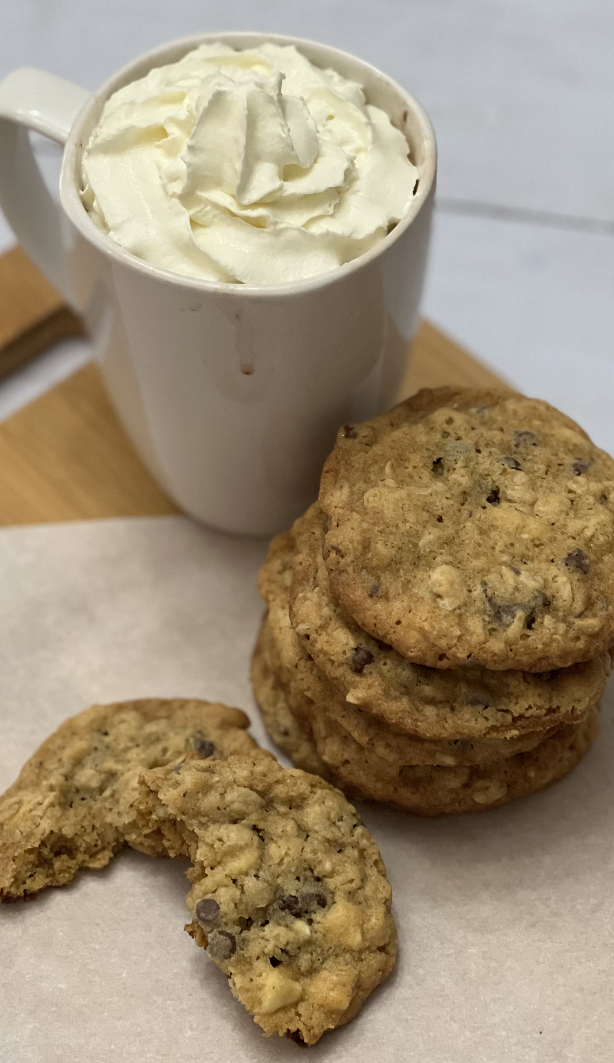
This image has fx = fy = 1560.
The bitten cookie seen at (x=277, y=888) — how long is it, in cm? Answer in a sentence. That's around 6.8 cm.
is the bitten cookie seen at (x=277, y=888) thinner than 3 cm across No
Say how far the cookie seen at (x=440, y=778) is from the whipped cream swirl seen at (x=244, y=168). (in cm) Tell me briefly. Roughly 15.0 cm in a straight line.
What would the whipped cream swirl measure tip to tip, in cm? Tell me briefly. around 7.6 cm
